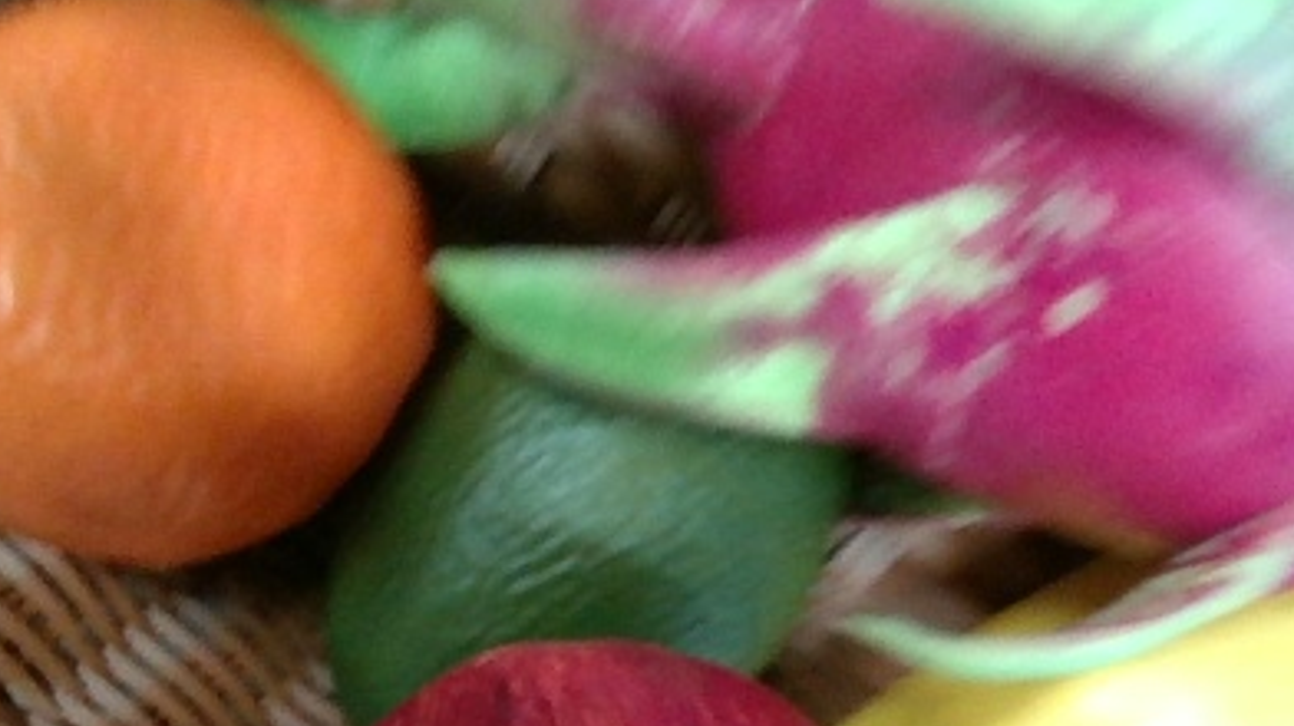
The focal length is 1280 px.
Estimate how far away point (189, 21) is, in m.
0.145
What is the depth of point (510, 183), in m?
0.213
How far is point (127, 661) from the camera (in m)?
0.184
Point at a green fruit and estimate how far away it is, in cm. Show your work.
Position in the image: (529, 513)
Opposite edges: (341, 512), (781, 642)
Apparent size = sqrt((781 - 341)^2 + (642 - 512)^2) = 459 px
Physical size: about 6.2 cm
Depth = focal length * physical size / apparent size = 1280 * 6.2 / 459 = 17.3 cm
